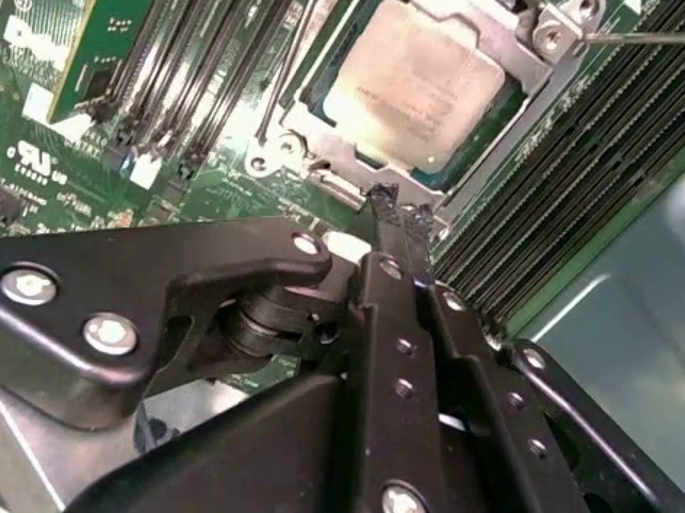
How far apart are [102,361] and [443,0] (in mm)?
136

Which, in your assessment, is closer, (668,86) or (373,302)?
(373,302)

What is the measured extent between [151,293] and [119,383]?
0.017 metres

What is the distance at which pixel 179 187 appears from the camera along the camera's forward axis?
177 mm

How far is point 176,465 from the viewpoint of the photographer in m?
0.062

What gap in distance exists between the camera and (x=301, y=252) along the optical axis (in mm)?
112

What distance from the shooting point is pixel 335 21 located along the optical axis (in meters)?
0.166

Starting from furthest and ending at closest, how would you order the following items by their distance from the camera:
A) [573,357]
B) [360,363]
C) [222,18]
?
[573,357] → [222,18] → [360,363]

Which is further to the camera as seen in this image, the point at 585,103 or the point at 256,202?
the point at 256,202

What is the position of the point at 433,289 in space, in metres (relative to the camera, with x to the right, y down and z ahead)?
(0.020, 0.007, 0.129)

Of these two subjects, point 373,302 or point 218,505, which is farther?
point 373,302

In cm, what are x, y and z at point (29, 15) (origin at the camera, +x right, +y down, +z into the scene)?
(-9.2, -7.1, 17.0)

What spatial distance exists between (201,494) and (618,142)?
0.172m

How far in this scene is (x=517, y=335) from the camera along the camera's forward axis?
0.224 metres

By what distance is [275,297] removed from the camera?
0.107 meters

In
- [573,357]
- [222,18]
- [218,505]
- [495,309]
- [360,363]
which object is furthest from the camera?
[495,309]

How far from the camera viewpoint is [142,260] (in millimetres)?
87

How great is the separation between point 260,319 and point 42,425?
0.151ft

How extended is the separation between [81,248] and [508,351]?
8.5 cm

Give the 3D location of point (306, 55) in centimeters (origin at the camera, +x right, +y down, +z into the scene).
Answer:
(-1.0, -5.9, 17.1)

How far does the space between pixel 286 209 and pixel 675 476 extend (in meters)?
0.138

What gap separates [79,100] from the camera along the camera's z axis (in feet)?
0.526

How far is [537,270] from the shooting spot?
8.19 inches
